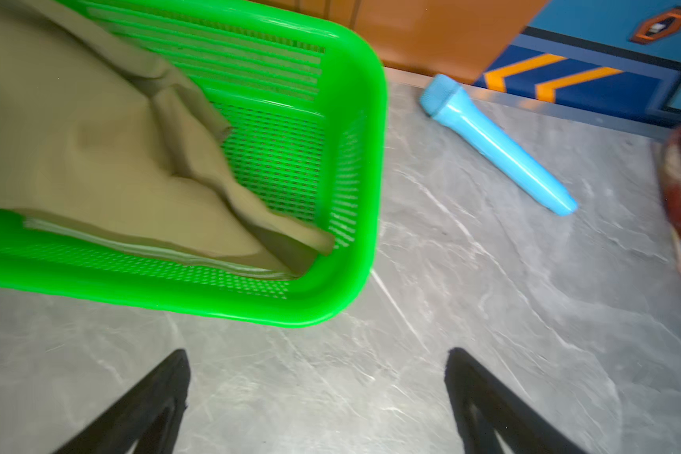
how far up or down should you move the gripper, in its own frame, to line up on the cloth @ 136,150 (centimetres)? Up by 2.6 cm.
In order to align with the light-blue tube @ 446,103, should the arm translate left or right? Right.
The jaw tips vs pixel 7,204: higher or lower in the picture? Lower.
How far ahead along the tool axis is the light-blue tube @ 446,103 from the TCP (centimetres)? 28.2 cm.
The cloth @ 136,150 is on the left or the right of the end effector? Left.
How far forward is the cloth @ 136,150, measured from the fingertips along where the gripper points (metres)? 0.182 m.
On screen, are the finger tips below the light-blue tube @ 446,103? Yes.
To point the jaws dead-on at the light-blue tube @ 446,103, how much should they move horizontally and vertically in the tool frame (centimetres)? Right by 15.9 cm, then up by 5.5 cm.
